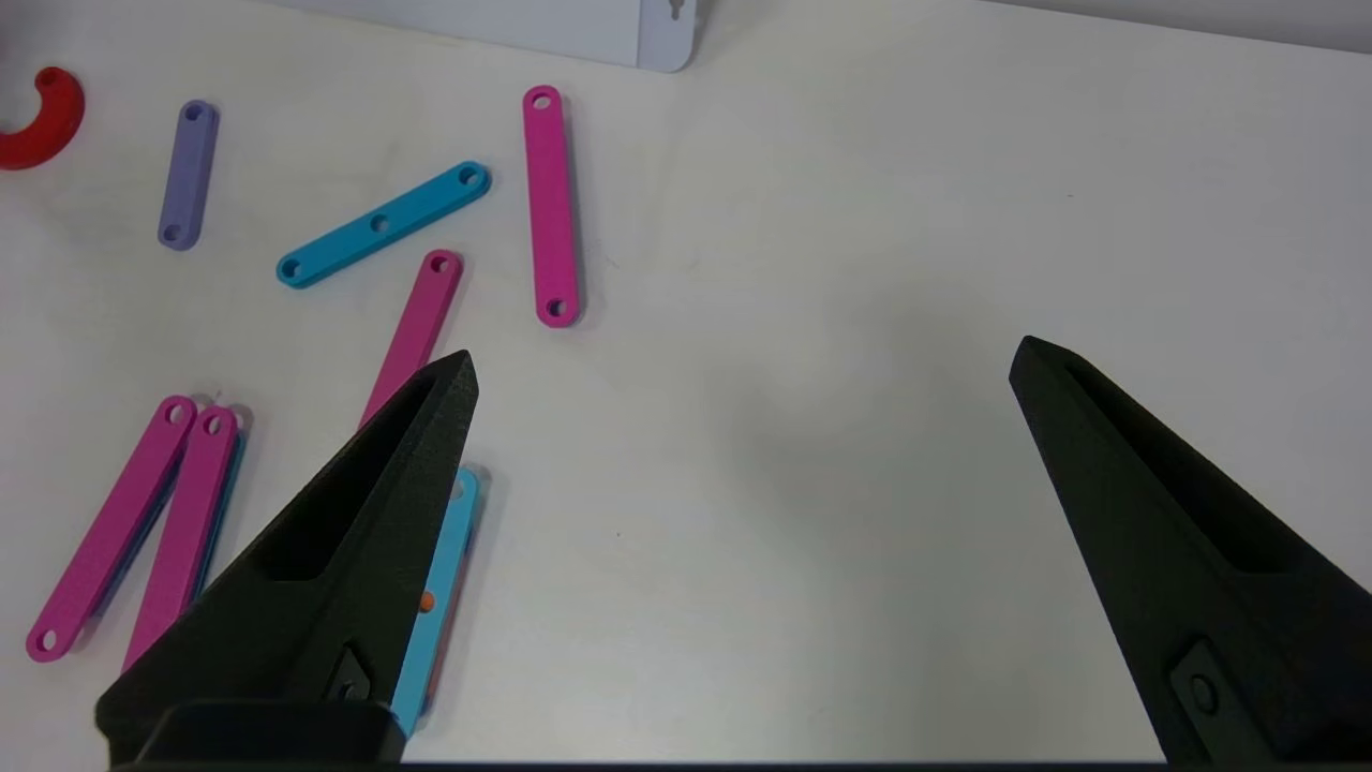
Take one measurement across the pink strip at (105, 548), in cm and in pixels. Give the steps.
True size ≈ 13.0 cm
Opposite edges: (41, 661), (190, 400)
Apparent size = √((190 − 41)² + (661 − 400)²) = 301 px
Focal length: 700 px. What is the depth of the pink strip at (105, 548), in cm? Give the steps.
Distance = focal length × true size ÷ apparent size = 700 × 13.0 ÷ 301 = 30.2 cm
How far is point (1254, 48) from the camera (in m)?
0.34
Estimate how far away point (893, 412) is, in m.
0.31
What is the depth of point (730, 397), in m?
0.32
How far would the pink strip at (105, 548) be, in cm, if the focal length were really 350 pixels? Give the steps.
Distance = focal length × true size ÷ apparent size = 350 × 13.0 ÷ 301 = 15.1 cm
